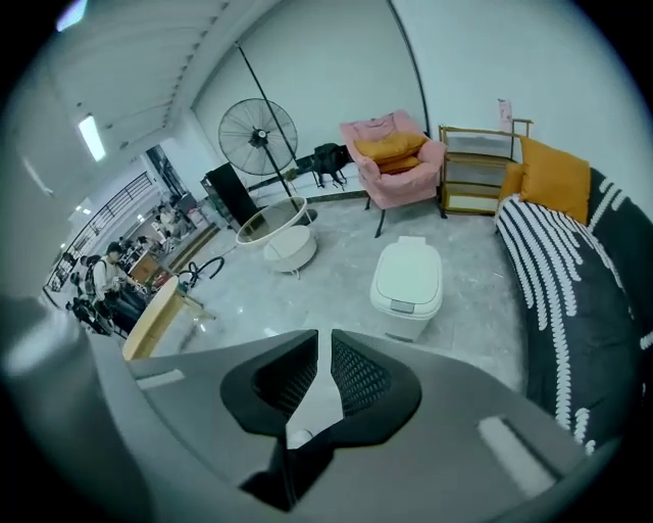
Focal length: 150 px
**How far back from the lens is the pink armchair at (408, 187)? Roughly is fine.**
92 centimeters.

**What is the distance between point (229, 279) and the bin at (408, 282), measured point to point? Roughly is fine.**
177 centimeters.

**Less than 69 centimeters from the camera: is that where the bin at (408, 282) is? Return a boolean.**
True

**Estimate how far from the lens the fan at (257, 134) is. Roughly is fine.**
118 centimeters.

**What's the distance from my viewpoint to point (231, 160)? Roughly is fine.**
120 centimeters.

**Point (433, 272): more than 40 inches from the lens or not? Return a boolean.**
False

